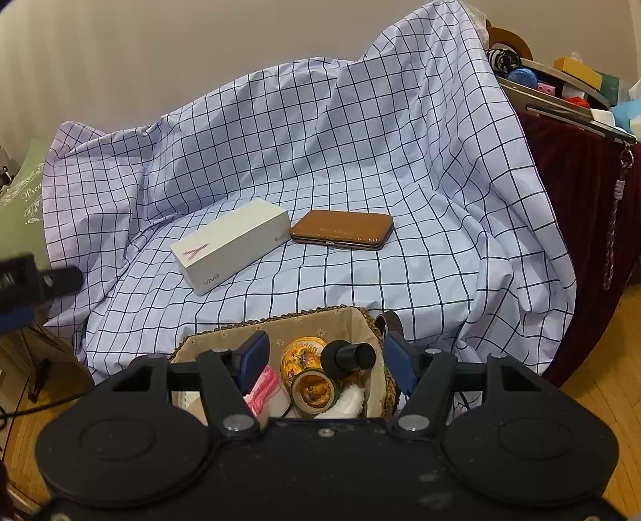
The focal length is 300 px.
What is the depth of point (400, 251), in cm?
38.1
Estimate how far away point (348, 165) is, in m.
0.589
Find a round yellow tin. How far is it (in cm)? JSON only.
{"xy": [303, 353], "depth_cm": 29.6}
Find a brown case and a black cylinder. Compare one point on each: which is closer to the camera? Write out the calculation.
Brown case: pixel (343, 229), depth ~ 42.8 cm
Black cylinder: pixel (349, 356), depth ~ 25.0 cm
Depths: 25.0 < 42.8
Answer: black cylinder
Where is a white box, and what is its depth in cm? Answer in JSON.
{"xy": [230, 244], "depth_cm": 39.6}
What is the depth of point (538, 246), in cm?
30.0
